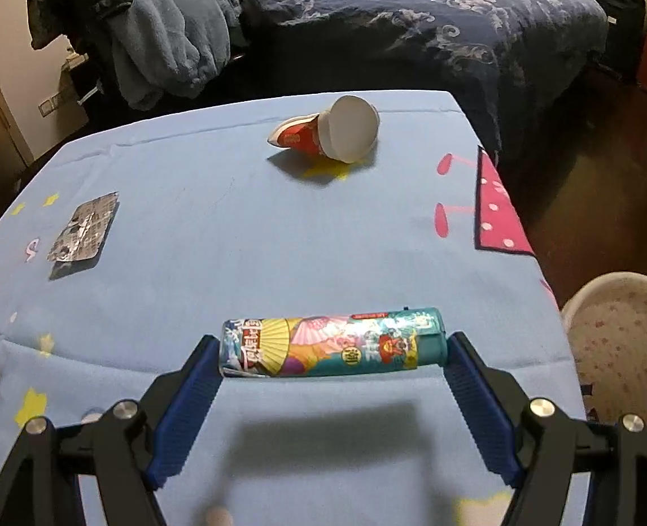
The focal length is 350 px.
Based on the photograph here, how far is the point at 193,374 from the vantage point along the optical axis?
9.2 cm

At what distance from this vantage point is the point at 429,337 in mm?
113

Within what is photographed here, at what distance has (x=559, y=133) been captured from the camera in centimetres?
112.2

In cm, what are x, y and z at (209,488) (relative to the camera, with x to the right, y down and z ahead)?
(-5.2, 10.1, 12.6)

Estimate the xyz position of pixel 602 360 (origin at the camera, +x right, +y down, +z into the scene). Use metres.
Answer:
(0.354, 0.130, 0.326)

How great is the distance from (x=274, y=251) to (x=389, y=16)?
20.68 inches

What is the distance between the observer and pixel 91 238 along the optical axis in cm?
23.6

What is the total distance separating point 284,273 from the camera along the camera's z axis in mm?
200

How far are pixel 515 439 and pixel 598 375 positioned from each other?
0.438 meters

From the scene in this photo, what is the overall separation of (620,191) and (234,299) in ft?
4.357

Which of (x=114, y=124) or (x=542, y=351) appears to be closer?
(x=542, y=351)

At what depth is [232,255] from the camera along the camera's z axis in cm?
21.5

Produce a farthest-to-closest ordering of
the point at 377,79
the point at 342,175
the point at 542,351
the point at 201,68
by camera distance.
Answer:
the point at 201,68
the point at 377,79
the point at 342,175
the point at 542,351

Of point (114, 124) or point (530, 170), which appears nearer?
point (530, 170)

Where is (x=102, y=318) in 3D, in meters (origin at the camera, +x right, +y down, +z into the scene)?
(-0.145, 0.038, 0.193)

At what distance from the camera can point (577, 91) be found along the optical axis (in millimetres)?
1404

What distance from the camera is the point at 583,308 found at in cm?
26.1

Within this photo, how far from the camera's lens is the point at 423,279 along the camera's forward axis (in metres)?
0.185

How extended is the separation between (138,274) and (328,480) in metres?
0.176

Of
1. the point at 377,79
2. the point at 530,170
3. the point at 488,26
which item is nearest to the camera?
the point at 488,26

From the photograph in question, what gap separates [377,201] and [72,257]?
0.239m

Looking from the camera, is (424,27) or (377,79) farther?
(377,79)

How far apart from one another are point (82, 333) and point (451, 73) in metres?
0.562
